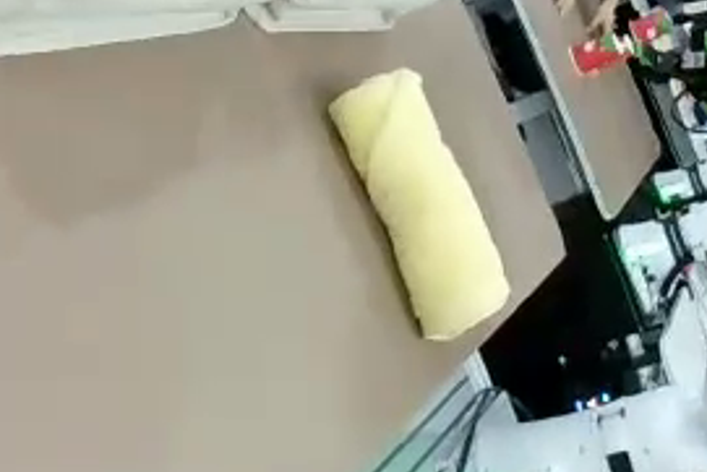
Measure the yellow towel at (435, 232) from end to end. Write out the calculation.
Actual span ≈ 20.9 cm
Endpoints: (371, 79), (474, 324)
Apparent span = √((474 - 371)² + (324 - 79)²) = 266 px
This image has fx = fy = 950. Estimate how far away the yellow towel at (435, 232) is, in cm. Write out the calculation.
Depth = focal length × actual span / apparent span = 950 × 20.9 / 266 = 74.6 cm
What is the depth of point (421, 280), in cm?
73.7
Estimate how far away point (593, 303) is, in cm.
208.6
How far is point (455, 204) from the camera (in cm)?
72.8
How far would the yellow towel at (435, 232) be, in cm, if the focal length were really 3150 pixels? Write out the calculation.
Depth = focal length × actual span / apparent span = 3150 × 20.9 / 266 = 247.5 cm
